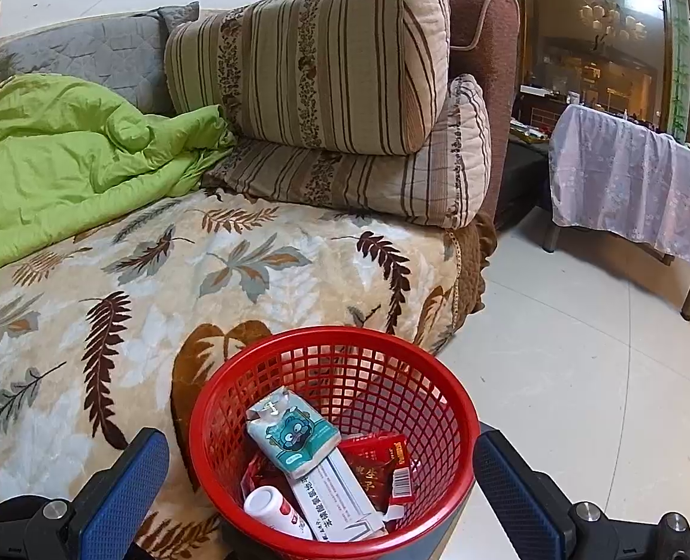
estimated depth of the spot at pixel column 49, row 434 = 20.7 cm
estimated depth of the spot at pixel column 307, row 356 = 33.1 cm
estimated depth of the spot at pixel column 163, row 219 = 63.6 cm
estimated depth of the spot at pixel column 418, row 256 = 52.5 cm
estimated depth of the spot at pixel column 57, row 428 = 21.4 cm
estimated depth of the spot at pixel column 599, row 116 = 125.0 cm
